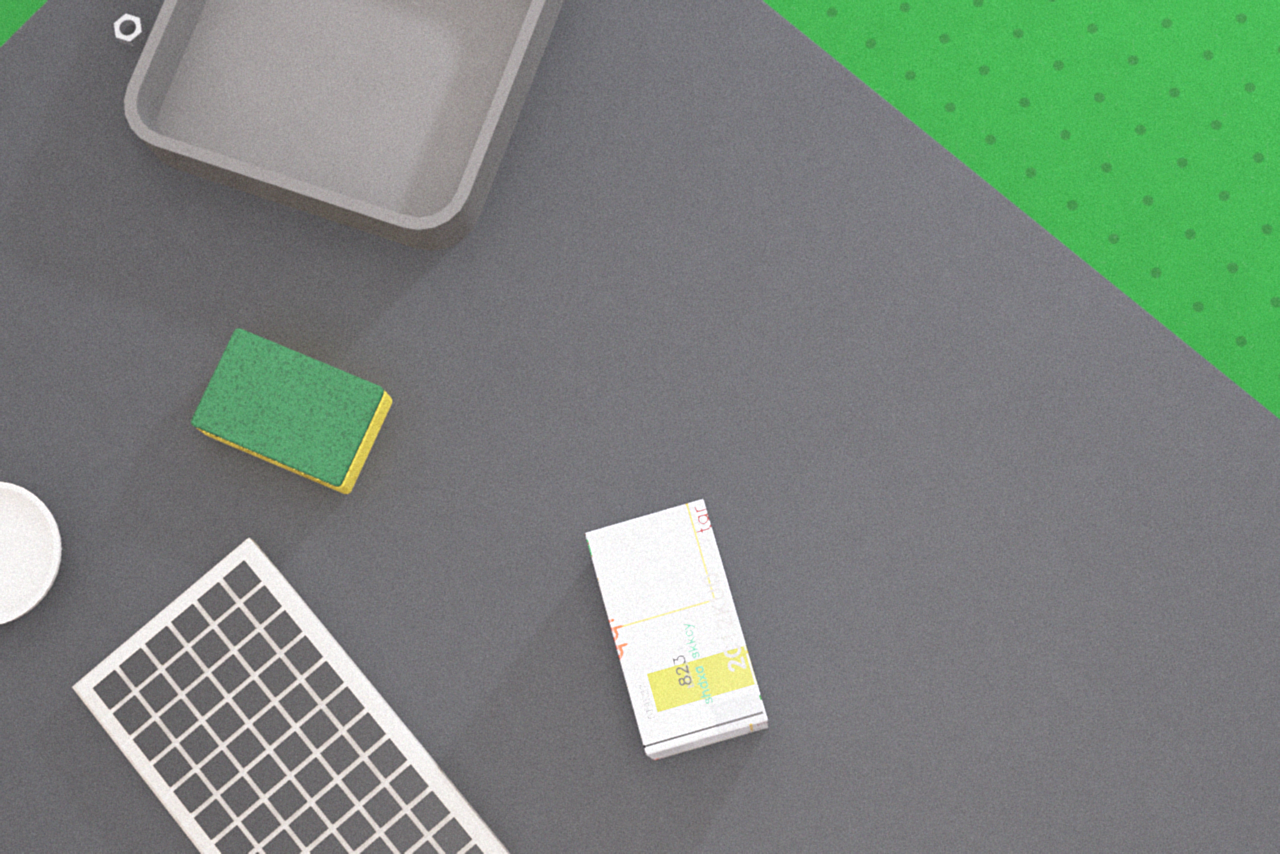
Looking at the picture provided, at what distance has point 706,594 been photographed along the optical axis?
1007 millimetres

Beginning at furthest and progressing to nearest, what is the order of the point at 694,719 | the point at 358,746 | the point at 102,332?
the point at 102,332 > the point at 358,746 > the point at 694,719

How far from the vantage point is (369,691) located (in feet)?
3.491

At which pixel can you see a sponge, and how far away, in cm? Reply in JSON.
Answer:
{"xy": [292, 410], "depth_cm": 108.6}

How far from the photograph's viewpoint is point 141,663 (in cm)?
107.3

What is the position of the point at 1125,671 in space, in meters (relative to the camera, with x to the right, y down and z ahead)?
(0.270, 0.136, 1.051)

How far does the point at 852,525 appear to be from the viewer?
3.541ft

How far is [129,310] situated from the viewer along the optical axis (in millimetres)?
1137

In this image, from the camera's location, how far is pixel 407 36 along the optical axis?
1.159 m

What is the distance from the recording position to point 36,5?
2183 millimetres

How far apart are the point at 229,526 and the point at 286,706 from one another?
0.115 meters

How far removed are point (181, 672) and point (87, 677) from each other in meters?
0.055

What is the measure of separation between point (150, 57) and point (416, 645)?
1.261 feet

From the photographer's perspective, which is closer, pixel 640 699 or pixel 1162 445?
pixel 640 699

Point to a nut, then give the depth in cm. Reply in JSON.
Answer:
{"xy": [124, 25], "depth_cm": 117.3}

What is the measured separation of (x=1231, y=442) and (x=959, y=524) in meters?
0.161

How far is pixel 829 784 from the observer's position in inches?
41.32

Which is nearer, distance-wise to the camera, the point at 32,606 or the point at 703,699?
the point at 703,699

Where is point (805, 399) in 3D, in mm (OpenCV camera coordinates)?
(96, -16, 1097)
